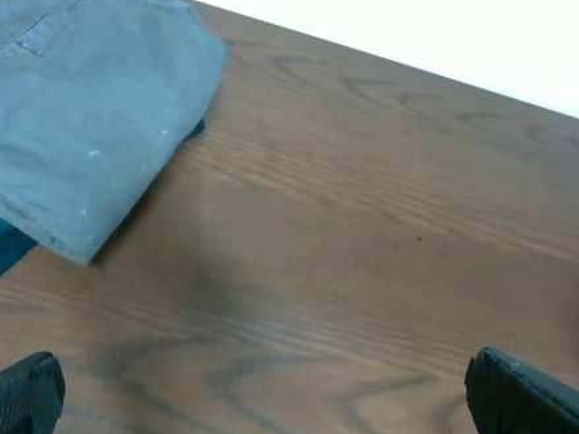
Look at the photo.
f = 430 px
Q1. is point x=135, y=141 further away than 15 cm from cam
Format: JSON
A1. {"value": true}

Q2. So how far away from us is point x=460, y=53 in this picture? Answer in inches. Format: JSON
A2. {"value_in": 28.1}

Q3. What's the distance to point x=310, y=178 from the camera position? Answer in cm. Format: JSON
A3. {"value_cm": 51.9}

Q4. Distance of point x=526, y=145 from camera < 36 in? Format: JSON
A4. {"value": true}

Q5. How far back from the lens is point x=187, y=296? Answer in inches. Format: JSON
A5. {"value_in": 15.3}

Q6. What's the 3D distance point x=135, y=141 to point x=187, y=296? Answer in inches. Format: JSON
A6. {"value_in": 5.7}

